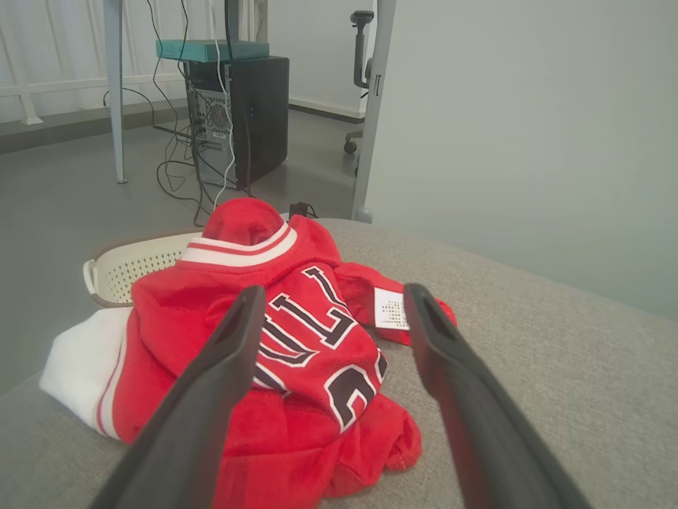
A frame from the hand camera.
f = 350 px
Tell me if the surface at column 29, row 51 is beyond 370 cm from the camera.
no

